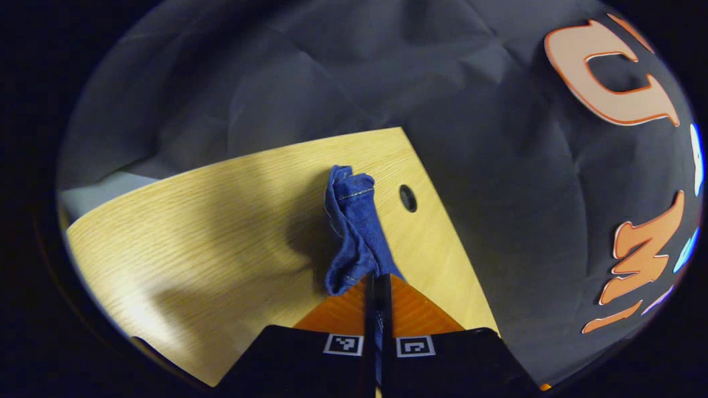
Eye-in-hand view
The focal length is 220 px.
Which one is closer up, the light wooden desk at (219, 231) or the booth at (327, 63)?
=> light wooden desk
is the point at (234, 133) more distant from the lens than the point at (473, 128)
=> yes
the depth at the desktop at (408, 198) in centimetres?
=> 42.7
